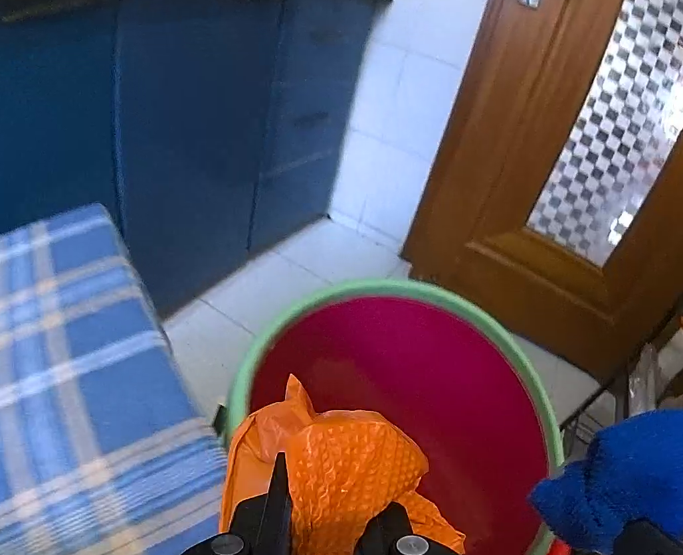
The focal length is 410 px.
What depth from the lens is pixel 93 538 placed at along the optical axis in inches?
4.95

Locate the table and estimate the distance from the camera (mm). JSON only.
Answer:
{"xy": [1, 370], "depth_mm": 175}

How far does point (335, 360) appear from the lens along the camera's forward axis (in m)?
0.342

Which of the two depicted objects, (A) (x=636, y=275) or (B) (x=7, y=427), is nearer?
(B) (x=7, y=427)

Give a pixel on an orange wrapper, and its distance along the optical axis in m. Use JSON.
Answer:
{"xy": [334, 469], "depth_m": 0.091}

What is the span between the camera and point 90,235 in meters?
0.288

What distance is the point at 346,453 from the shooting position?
96 millimetres

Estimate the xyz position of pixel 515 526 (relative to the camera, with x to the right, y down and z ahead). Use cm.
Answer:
(13.7, 18.2, 24.9)

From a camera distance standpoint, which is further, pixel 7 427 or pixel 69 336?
pixel 69 336

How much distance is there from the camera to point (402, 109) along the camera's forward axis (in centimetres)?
112.5

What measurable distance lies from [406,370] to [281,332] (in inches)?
5.78

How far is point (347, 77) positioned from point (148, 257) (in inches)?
28.69

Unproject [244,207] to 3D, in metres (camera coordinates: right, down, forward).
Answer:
(-0.237, -0.180, 0.996)

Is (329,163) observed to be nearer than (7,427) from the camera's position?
No

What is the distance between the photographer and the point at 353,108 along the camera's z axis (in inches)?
46.93

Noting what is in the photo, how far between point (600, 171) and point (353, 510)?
1.053 metres

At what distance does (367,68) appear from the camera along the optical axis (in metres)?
1.107

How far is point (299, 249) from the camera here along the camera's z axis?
1.266 metres

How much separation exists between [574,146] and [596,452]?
0.963 meters
